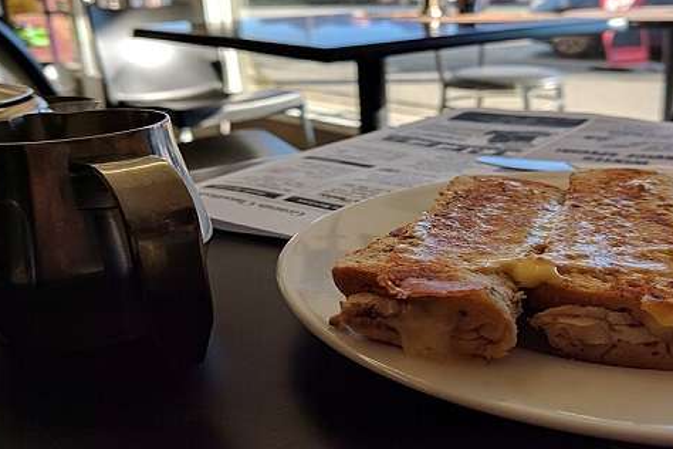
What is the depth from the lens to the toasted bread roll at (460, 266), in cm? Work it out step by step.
Edge pixels: (331, 325), (562, 191)
True size across the view ≈ 13.2 cm
Size in the image = √((562 − 331)² + (325 − 191)²) = 267 px
Focal length ≈ 670 px
Distance = focal length × true size / size in the image = 670 × 13.2 / 267 = 33.1 cm
